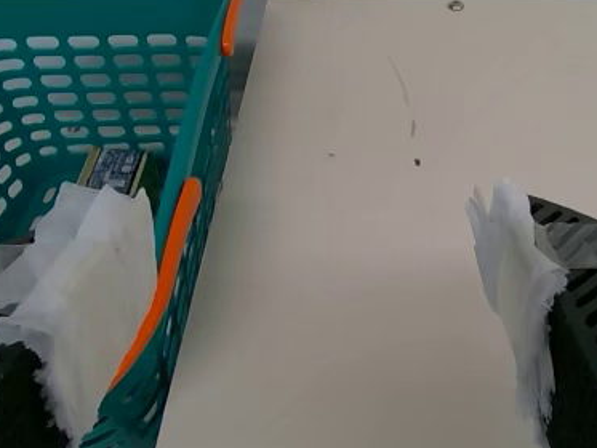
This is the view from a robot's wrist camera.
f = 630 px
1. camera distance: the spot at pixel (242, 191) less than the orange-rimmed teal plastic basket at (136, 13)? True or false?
true
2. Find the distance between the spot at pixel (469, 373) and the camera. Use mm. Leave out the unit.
322
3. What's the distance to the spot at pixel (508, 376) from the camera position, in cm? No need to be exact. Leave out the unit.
32
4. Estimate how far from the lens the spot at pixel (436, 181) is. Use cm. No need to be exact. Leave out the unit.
41
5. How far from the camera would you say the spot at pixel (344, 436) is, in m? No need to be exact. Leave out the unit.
0.31
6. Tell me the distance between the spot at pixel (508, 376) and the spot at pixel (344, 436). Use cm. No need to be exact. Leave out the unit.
9
